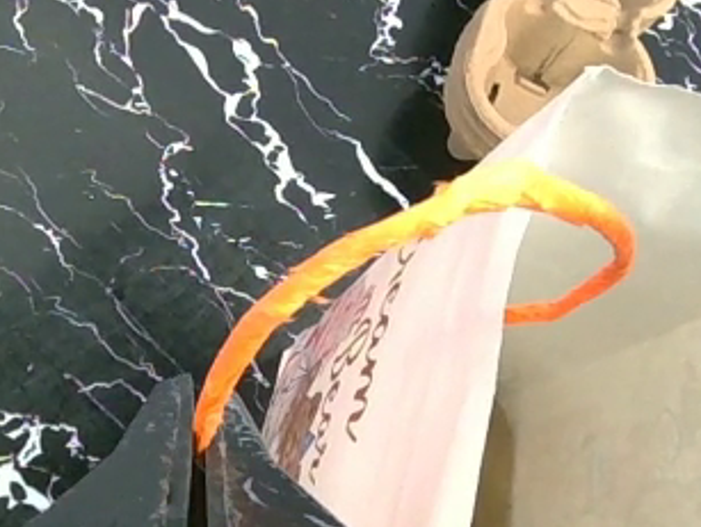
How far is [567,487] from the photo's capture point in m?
0.385

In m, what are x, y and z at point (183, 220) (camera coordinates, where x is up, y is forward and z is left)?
(0.022, 0.457, 0.087)

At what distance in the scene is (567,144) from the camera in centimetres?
24.2

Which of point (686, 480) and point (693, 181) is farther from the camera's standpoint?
point (686, 480)

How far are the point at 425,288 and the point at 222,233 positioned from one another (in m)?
0.242

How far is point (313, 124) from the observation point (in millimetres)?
507

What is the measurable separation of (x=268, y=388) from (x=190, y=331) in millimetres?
48

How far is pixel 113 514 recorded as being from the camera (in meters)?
0.087

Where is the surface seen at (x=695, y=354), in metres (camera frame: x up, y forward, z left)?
(-0.033, 0.335, -0.121)

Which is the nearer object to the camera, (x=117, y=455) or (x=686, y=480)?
(x=117, y=455)

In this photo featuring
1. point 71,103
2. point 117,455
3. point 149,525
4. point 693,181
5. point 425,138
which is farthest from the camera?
point 425,138

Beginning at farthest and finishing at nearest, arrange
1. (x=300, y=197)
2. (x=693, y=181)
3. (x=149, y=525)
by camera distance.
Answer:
(x=300, y=197)
(x=693, y=181)
(x=149, y=525)

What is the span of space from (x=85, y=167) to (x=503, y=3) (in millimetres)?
239

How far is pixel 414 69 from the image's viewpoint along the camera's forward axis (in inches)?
21.47

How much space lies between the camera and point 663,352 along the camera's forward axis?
0.351 m

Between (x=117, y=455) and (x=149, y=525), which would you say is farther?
(x=117, y=455)

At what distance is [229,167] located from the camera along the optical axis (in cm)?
47.8

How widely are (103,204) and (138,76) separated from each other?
0.260ft

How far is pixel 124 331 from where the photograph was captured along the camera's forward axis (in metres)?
0.425

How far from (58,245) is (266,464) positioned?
0.348 m

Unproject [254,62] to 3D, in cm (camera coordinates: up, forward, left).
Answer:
(11.4, 50.7, 5.5)

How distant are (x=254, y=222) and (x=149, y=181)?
0.195 ft

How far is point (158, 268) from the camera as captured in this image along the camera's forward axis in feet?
1.454
